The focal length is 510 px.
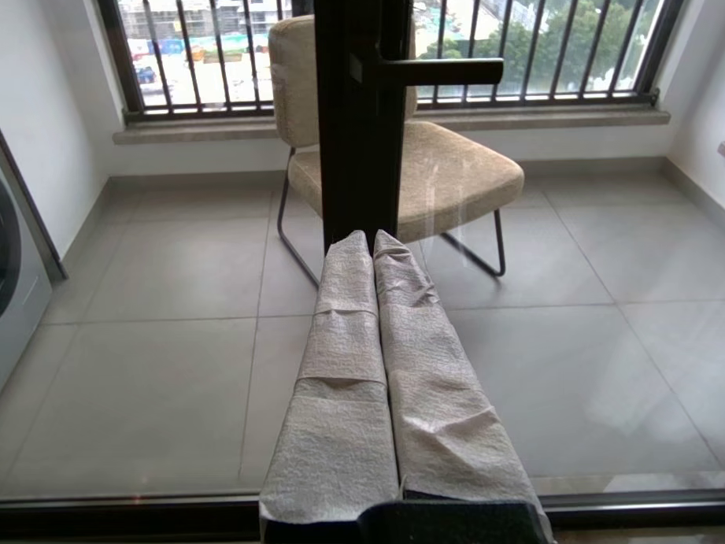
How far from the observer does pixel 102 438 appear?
1.319 meters

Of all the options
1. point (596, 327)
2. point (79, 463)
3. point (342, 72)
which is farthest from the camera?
point (596, 327)

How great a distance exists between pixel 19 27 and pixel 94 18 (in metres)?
0.336

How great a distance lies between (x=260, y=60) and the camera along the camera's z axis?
207.8cm

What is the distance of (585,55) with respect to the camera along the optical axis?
2155mm

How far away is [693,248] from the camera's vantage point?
1939mm

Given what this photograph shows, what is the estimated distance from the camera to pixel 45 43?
68.78 inches

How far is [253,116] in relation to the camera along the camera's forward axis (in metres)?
2.172

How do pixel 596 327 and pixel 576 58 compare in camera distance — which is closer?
pixel 596 327

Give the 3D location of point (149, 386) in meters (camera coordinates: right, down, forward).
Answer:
(-0.623, 0.335, 1.451)

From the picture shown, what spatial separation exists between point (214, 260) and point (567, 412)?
126.2 cm

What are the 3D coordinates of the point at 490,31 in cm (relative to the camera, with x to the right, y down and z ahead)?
(49.8, -93.9, 206.0)

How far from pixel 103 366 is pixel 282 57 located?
1.087 metres

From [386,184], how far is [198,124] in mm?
1822

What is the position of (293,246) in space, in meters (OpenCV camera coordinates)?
(-0.261, -0.091, 1.925)

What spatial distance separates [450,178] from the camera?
1.578 m

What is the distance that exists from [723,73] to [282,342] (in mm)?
1945

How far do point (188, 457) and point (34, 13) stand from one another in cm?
157.8

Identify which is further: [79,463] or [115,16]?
[115,16]

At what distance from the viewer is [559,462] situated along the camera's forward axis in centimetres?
131.6

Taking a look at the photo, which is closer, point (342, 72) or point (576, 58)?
point (342, 72)

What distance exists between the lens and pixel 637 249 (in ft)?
6.335

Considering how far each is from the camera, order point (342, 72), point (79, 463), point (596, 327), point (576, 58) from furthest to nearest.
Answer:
point (576, 58) → point (596, 327) → point (79, 463) → point (342, 72)
